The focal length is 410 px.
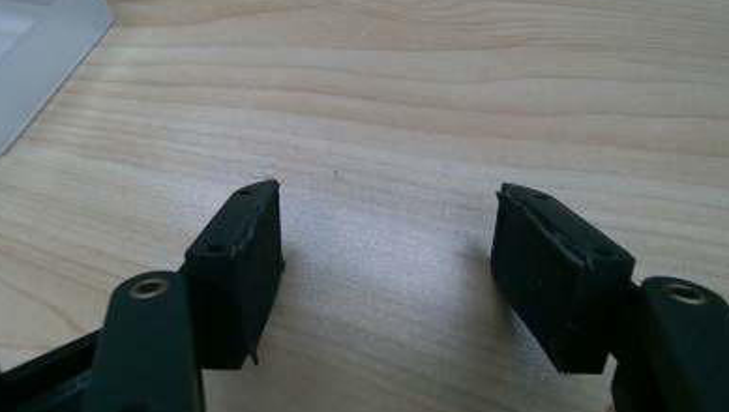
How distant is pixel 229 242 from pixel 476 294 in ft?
0.217

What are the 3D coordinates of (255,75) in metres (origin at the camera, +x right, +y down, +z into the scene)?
(-0.038, -0.045, 0.140)

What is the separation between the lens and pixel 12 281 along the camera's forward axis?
103mm

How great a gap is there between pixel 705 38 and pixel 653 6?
0.023 m

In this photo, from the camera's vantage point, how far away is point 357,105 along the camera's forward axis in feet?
0.442

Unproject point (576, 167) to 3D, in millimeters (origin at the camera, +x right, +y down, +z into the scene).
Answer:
(65, -12, 126)

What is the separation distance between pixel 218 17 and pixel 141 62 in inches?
1.34

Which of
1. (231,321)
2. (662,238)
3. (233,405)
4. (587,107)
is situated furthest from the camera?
(587,107)

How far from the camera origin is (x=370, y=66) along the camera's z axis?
14.3 cm

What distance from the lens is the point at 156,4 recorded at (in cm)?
15.7

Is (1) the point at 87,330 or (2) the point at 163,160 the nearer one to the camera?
(1) the point at 87,330

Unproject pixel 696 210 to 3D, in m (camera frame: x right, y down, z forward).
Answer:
(0.096, 0.001, 0.120)

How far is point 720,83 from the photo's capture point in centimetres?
14.4

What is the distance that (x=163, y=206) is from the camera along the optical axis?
0.115m

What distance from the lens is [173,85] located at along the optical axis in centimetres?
13.7

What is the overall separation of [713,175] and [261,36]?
156mm

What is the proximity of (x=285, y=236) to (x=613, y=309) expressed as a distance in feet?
0.254

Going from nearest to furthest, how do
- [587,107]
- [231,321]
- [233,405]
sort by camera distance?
[231,321] → [233,405] → [587,107]

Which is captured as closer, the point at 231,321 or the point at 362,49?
the point at 231,321

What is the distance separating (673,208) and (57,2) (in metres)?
0.203

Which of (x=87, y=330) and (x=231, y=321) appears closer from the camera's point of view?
(x=231, y=321)

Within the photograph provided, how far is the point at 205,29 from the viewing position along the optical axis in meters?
0.151

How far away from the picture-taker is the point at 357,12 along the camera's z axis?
0.158m
